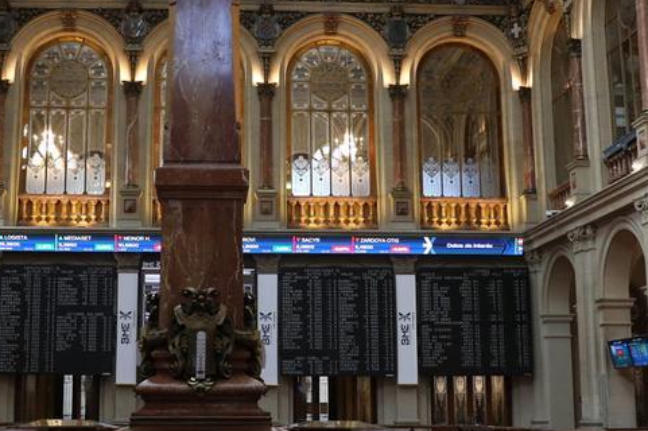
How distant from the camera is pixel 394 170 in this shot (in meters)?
23.1

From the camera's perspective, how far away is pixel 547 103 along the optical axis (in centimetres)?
2288

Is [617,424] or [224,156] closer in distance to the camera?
[224,156]

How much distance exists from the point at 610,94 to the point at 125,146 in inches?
408

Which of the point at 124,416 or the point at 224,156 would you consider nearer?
the point at 224,156

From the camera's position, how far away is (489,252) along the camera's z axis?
22632 mm

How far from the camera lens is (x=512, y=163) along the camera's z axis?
77.0 feet

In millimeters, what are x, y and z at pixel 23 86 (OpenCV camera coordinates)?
(-6997, -2995, 22645)

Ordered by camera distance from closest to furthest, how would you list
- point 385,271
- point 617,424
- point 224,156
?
point 224,156
point 617,424
point 385,271

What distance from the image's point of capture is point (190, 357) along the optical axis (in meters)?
7.21

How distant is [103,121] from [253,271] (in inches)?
198

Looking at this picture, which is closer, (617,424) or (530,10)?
(617,424)

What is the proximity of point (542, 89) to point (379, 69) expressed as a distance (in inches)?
146

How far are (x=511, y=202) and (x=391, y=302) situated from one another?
3785 mm

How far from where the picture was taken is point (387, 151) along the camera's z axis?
23134 mm

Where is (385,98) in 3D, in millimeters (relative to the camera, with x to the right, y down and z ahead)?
(1403, -2714, 23351)

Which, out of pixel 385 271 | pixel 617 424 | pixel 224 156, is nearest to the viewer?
pixel 224 156

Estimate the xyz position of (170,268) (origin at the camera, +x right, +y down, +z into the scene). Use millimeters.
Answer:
(-1156, 397, 7415)

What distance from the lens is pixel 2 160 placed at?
865 inches

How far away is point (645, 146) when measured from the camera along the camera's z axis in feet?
56.5

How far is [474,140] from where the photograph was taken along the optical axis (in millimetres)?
24218

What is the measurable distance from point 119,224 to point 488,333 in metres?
8.48

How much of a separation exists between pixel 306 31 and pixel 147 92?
158 inches
